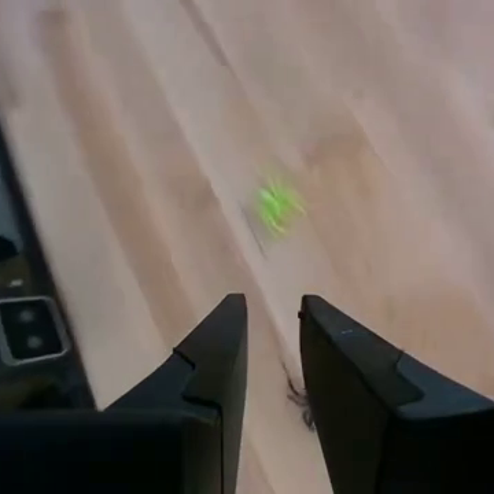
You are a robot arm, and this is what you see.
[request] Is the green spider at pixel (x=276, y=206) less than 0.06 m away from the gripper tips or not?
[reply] nope
